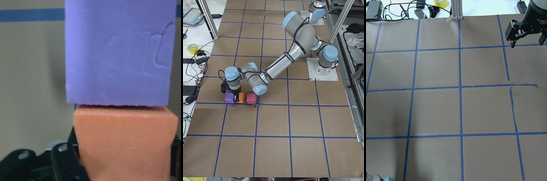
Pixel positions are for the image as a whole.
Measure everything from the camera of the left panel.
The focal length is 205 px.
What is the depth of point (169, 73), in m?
0.111
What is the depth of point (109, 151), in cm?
11.7
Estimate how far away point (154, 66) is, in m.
0.111
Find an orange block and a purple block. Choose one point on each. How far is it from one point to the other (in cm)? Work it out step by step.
Orange block: at (126, 145), depth: about 11.6 cm
Purple block: at (119, 48), depth: about 11.0 cm
Difference across the image: about 5.4 cm
Depth difference = 11.6 - 11.0 = 0.6 cm
Straight-line distance = sqrt(difference across the image^2 + depth difference^2) = sqrt(5.4^2 + 0.6^2) = 5.4 cm
